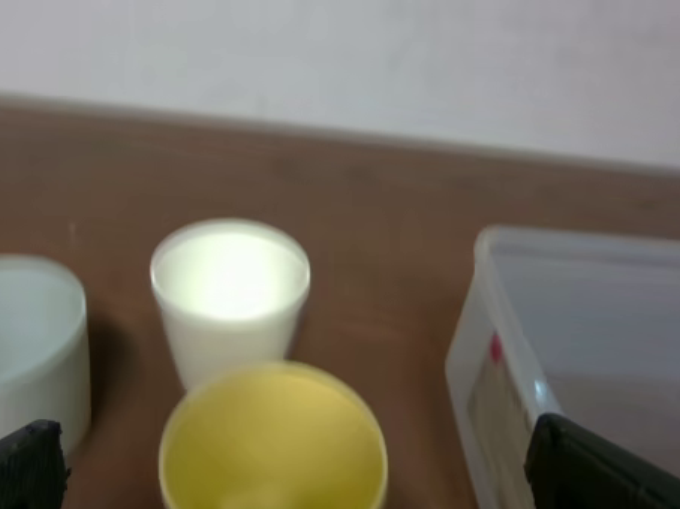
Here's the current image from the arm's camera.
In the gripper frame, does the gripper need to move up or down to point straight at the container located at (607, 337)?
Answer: Down
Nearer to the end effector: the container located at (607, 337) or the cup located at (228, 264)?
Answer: The cup
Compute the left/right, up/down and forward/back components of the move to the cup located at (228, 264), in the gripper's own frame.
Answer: Left 34 mm / down 49 mm / forward 185 mm
